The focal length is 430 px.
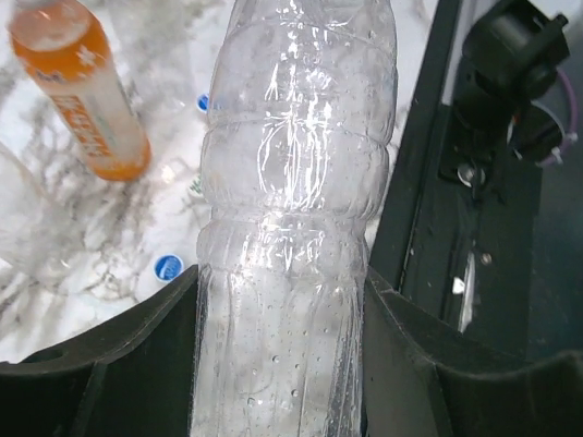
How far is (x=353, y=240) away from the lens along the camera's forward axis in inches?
4.91

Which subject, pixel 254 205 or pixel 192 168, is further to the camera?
pixel 192 168

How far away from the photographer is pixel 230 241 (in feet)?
0.400

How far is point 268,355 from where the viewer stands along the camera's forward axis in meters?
0.118

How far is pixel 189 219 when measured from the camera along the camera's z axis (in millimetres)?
435

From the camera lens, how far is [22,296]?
0.392 meters

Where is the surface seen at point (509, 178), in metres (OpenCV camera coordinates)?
(0.244, -0.045, 0.471)

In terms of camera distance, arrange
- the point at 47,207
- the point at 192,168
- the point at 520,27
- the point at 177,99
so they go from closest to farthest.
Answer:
the point at 47,207 → the point at 520,27 → the point at 192,168 → the point at 177,99

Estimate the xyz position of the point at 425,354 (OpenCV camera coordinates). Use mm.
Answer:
(23, 23, 73)

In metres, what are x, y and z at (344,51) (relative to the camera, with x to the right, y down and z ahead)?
(0.015, -0.048, 0.122)

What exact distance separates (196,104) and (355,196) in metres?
0.423

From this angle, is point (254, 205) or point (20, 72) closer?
point (254, 205)

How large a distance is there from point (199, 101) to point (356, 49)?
39.8 centimetres

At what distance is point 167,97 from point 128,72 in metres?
0.078

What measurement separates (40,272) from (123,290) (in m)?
0.075

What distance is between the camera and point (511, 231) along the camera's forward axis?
1.451 ft

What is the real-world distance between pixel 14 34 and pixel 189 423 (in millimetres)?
302

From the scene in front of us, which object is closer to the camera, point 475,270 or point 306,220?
point 306,220

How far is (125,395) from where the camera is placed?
0.077 m

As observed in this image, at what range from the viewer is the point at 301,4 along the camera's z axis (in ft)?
0.408

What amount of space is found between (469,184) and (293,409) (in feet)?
1.339

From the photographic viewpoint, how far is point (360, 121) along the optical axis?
4.76 inches

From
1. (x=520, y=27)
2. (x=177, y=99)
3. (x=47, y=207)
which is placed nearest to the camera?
(x=47, y=207)
